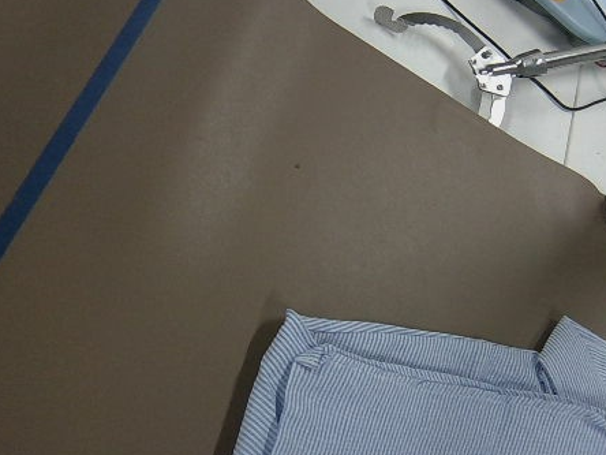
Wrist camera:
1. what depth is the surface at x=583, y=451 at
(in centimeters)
Approx. 41.1cm
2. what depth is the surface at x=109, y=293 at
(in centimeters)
Approx. 32.3cm
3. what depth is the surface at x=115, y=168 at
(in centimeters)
Approx. 34.4cm
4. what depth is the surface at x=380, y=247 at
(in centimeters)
Approx. 39.7cm
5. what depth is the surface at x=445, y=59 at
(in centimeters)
Approx. 61.9cm
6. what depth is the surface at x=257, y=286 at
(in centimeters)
Approx. 35.6cm
